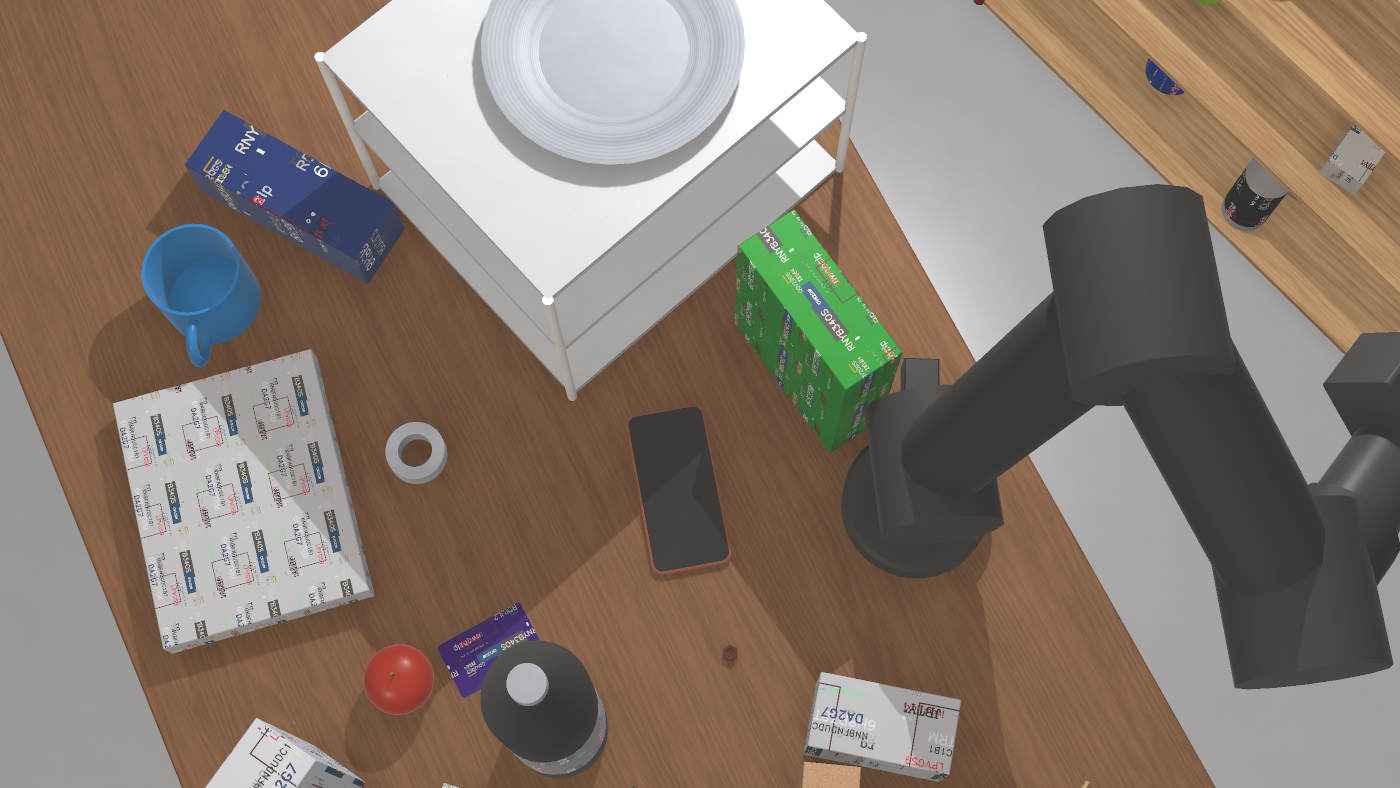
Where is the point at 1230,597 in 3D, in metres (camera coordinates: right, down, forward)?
(0.361, 0.138, 1.223)

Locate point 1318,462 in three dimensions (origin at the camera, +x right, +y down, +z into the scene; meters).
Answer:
(0.822, 0.091, 2.391)

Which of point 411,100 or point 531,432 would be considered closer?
point 411,100

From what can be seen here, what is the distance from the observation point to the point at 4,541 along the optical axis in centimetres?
237.0

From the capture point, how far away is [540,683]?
133.4cm

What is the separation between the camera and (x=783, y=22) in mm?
1531

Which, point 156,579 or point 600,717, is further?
point 156,579

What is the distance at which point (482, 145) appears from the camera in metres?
1.500

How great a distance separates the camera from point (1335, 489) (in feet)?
4.069

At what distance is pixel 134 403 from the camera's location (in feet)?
5.544

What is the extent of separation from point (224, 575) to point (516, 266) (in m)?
0.428

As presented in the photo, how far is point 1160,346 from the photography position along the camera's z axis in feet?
3.598

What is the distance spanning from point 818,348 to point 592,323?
211mm

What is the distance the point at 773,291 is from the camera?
5.028 ft

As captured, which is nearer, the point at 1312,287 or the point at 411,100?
the point at 411,100

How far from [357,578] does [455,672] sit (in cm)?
12.4

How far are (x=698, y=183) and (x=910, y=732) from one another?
1.715 ft
